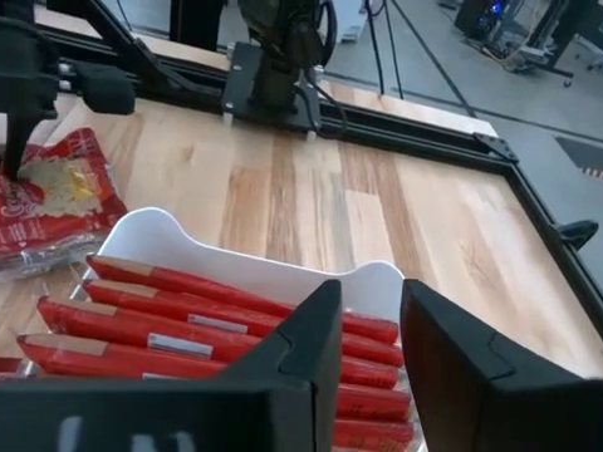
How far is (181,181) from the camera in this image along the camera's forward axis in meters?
0.421

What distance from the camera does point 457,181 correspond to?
0.556 meters

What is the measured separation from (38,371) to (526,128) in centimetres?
364.4

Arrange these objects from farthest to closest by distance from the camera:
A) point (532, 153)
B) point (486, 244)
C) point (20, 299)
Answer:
point (532, 153) > point (486, 244) > point (20, 299)

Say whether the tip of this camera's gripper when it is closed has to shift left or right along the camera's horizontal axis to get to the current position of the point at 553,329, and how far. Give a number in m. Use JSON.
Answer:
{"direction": "right", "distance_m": 0.237}

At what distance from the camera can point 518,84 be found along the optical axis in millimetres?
3842

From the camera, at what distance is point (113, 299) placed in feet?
0.610

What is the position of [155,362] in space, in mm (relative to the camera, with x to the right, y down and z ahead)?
(-59, 55, 169)

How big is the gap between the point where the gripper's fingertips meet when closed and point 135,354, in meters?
0.110

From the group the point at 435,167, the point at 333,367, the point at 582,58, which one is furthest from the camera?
the point at 582,58

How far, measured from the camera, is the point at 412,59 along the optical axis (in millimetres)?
3647

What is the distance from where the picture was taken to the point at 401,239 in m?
0.439

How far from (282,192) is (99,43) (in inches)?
12.74

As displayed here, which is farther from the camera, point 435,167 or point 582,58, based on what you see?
point 582,58

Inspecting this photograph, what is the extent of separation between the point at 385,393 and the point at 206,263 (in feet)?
0.541

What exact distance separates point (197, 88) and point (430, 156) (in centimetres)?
32.5

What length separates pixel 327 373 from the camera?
0.077 m

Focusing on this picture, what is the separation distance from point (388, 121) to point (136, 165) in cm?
35.8

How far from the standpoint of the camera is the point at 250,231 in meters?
0.394

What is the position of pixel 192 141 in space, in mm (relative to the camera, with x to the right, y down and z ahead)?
(-121, -95, 473)

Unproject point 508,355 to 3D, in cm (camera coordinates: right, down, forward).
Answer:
(3.3, 2.1, 6.3)

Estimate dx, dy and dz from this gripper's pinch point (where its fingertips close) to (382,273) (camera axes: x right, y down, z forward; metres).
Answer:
(0.039, 0.014, 0.182)

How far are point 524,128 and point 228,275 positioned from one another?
11.336 ft

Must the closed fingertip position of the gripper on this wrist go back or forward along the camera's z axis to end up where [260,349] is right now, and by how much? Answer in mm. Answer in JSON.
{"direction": "back", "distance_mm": 39}

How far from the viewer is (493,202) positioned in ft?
1.769

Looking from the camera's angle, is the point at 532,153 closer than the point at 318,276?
No

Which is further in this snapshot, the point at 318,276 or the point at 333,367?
the point at 318,276
